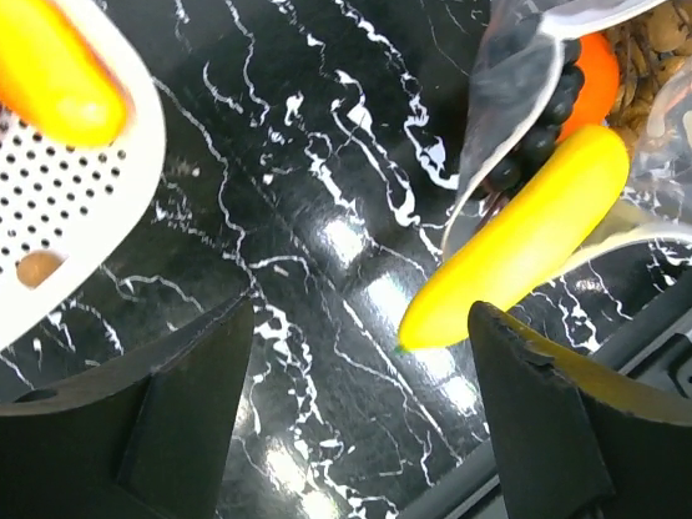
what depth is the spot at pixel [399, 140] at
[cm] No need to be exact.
Approximately 35 cm.
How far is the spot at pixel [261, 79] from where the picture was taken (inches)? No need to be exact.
Approximately 13 in.
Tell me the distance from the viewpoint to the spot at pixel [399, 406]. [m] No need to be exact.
Approximately 0.36 m.
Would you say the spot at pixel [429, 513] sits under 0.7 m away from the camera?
Yes.
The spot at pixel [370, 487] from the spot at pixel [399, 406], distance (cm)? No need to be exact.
Approximately 6 cm.
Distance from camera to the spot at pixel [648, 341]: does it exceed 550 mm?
No.
